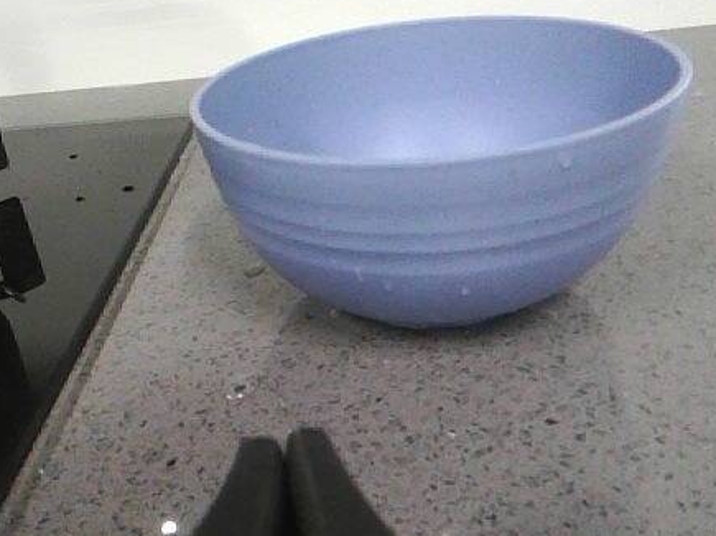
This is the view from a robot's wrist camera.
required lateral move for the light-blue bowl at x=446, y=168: Right.
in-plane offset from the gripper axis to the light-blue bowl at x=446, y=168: Right: 37 mm, up: 28 mm.
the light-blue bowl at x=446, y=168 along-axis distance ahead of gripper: 86 mm.
